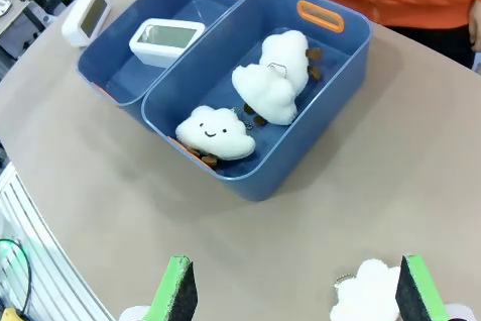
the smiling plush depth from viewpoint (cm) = 45.4
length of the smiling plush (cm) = 10.0
